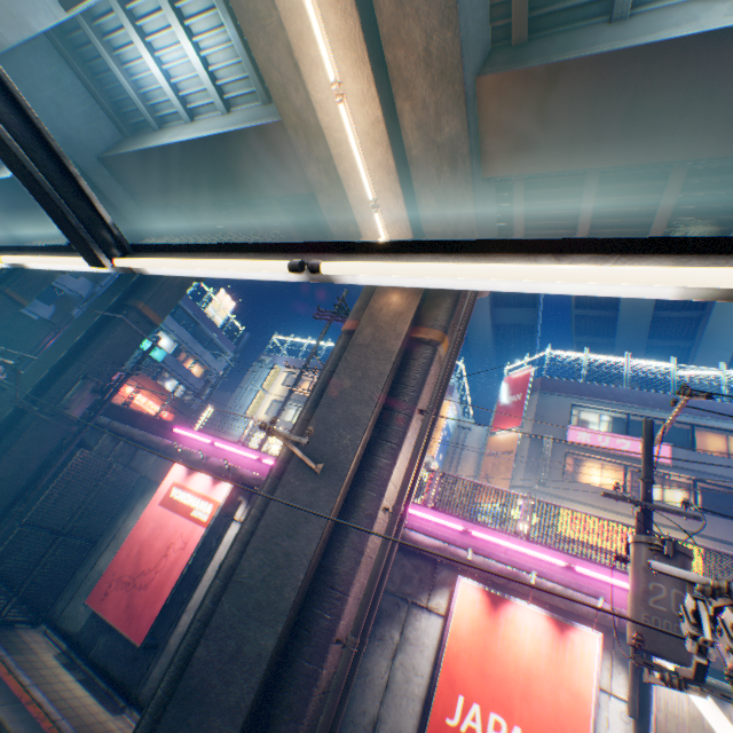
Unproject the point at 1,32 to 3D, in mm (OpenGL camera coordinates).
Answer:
(-8546, 7821, -8586)

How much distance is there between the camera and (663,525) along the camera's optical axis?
54.9 feet

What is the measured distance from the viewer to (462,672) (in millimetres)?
7164

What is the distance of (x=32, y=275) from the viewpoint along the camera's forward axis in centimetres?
2358

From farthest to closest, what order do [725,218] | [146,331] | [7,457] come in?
1. [146,331]
2. [7,457]
3. [725,218]

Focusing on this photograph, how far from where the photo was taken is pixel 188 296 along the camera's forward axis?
3850cm

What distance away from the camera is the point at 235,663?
6.62 metres

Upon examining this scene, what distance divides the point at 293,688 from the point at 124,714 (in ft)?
19.6

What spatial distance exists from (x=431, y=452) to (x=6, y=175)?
2738cm

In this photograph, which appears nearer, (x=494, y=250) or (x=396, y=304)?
(x=494, y=250)

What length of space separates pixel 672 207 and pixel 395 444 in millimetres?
9420

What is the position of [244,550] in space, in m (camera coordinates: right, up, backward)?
(-2.73, -4.11, -8.20)

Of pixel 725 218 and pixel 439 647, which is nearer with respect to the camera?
pixel 439 647

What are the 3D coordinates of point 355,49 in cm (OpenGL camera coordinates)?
(-19, 563, -652)

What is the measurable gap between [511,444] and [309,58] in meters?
20.3

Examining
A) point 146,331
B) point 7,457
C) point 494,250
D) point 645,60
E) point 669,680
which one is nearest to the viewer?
point 494,250

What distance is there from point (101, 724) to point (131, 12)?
18.3 metres

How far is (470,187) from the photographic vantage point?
27.7 ft

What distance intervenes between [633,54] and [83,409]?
17.9m

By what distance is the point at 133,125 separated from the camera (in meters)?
14.0

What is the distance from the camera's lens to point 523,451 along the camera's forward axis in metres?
20.6

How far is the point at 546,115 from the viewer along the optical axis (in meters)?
7.48

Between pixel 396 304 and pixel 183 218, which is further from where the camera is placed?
pixel 183 218
